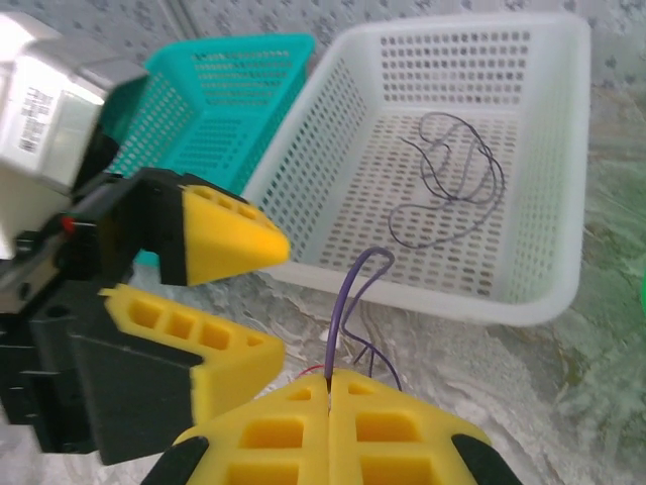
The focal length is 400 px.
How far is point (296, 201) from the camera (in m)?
0.405
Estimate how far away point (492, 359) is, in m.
0.325
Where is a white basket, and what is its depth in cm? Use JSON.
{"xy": [510, 73], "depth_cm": 44.1}
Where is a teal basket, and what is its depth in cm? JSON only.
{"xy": [218, 98], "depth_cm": 61.2}
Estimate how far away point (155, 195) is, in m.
0.197
